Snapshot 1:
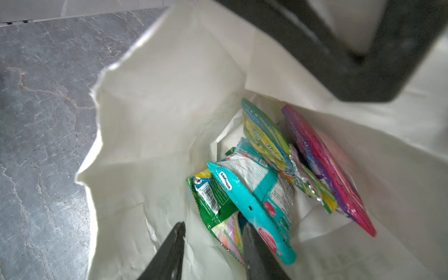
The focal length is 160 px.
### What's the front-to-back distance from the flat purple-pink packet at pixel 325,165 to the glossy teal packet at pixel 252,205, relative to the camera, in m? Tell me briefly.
About 0.041 m.

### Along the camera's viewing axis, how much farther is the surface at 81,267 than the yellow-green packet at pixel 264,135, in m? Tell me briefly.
0.045 m behind.

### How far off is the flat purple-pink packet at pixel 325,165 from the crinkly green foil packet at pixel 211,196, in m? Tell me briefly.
Approximately 0.125 m.

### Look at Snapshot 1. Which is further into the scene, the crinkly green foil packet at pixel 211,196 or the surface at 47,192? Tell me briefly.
That's the surface at 47,192.

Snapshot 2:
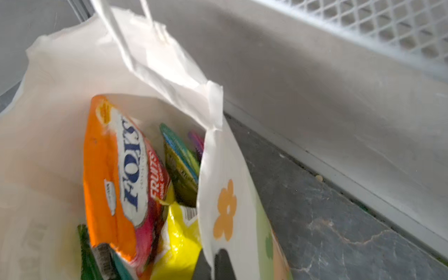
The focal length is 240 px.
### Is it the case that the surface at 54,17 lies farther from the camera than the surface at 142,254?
Yes.

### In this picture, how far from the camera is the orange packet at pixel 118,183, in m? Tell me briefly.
I'd estimate 0.165 m.

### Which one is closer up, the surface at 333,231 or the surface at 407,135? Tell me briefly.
It's the surface at 407,135.

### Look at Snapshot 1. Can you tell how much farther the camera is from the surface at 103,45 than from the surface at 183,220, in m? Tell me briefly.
I'd say 0.200 m.

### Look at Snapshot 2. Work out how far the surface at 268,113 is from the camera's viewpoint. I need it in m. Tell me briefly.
Depth: 0.363 m.

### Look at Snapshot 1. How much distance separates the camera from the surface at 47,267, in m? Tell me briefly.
Somewhere near 0.204 m.

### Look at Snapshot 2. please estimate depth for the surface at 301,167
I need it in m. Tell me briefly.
Maybe 0.368 m.

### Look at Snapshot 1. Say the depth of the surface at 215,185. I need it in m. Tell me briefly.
Roughly 0.200 m from the viewpoint.

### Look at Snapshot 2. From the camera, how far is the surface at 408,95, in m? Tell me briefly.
Its depth is about 0.207 m.

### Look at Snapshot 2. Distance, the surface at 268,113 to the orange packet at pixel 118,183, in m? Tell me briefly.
They're about 0.252 m apart.

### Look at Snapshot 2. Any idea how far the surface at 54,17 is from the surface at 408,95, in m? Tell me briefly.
Best guess: 0.697 m.

